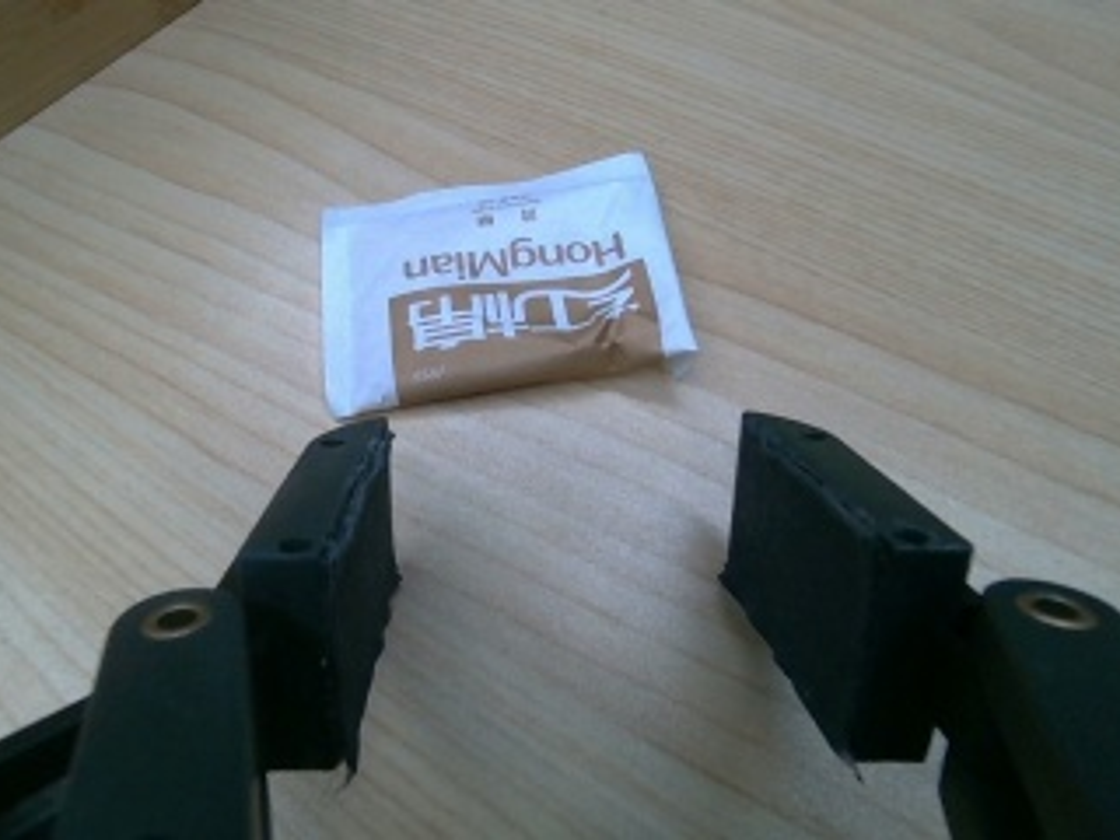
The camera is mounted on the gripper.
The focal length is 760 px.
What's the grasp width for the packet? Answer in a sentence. The real-world width of the packet is close to 0.059 m.
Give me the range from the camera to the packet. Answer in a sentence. The estimated depth of the packet from the camera is 0.128 m.
